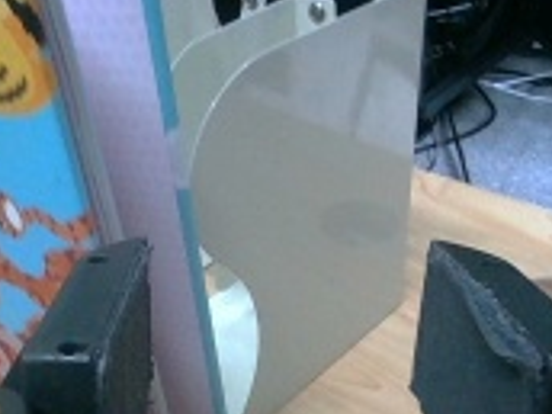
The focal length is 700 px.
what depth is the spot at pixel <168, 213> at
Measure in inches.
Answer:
About 5.5 in.
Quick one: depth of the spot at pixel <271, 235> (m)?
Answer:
About 0.262 m.
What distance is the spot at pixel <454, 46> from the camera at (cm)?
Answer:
About 183.2 cm.
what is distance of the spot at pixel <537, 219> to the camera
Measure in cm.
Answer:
About 43.7 cm.
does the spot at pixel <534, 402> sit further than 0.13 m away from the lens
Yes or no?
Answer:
No.
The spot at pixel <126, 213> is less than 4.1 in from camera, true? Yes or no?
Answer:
No.
